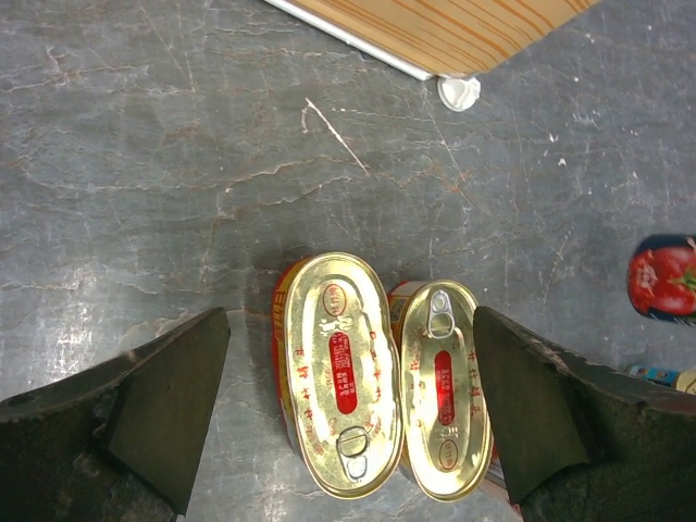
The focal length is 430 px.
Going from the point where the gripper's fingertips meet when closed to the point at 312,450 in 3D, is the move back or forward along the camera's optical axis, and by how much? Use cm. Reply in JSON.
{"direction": "forward", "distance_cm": 9.5}

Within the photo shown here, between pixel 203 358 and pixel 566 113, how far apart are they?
41.3 centimetres

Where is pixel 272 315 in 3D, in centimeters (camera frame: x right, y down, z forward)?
(-5.2, 3.5, 26.8)

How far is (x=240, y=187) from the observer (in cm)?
27.4

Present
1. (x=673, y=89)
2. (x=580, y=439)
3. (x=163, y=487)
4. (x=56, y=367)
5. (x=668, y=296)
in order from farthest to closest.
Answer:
1. (x=673, y=89)
2. (x=668, y=296)
3. (x=56, y=367)
4. (x=163, y=487)
5. (x=580, y=439)

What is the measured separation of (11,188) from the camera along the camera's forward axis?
0.733 ft

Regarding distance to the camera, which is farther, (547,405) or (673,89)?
(673,89)

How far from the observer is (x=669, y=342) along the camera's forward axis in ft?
1.51

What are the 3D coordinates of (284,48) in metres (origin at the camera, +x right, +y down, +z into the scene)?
(-0.049, -0.146, 0.291)

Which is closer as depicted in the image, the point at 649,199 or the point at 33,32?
the point at 33,32

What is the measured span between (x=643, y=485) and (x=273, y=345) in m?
0.23

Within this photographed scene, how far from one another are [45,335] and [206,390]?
0.16 m

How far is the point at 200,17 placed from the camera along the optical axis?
26.8 cm

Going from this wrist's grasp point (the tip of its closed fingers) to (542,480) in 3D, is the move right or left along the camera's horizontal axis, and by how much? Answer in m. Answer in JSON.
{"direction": "right", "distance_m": 0.043}

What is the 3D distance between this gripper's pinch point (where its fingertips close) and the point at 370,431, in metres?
0.14

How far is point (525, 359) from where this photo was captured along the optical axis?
99mm

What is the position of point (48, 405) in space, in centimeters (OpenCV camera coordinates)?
(-5.2, 2.5, 7.1)

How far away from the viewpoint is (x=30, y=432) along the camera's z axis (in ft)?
0.20

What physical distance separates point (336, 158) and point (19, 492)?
0.27 metres

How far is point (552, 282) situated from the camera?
1.273 feet

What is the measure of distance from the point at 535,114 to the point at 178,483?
1.318 feet

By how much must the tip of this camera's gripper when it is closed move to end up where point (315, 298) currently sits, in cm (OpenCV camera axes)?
(-2.0, 0.3, 10.0)

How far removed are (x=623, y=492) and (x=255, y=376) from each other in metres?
0.23

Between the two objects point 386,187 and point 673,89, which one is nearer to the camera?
point 386,187

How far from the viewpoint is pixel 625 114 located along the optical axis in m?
0.45

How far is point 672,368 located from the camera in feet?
1.51

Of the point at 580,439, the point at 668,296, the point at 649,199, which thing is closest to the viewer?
the point at 580,439
